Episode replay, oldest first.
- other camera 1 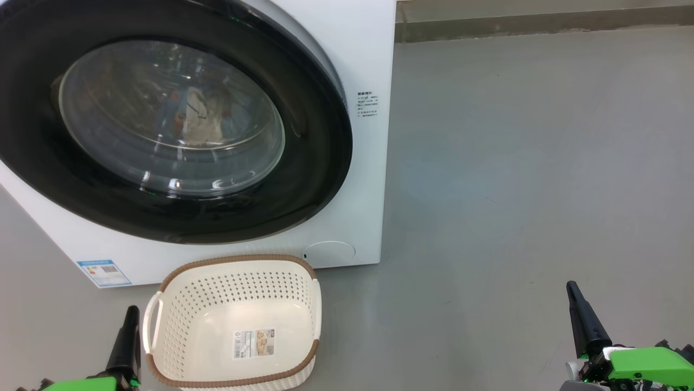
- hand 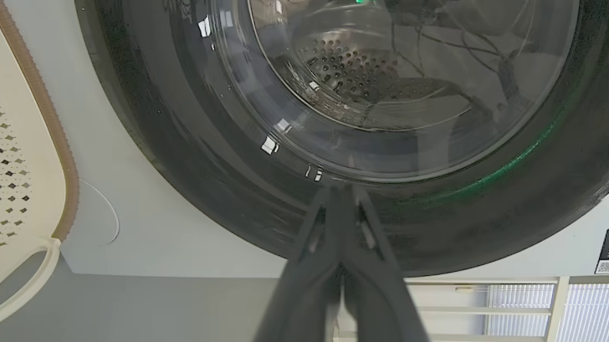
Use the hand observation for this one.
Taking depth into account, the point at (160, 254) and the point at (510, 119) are 41.3 cm apart.
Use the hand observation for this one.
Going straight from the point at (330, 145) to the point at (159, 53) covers 16.6 cm.
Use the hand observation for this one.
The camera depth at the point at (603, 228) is 35.8 cm.
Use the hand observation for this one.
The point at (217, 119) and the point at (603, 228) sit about 36.7 cm from each other.
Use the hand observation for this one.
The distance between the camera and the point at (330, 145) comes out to 38.7 cm.
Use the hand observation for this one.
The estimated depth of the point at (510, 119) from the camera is 31.7 cm.
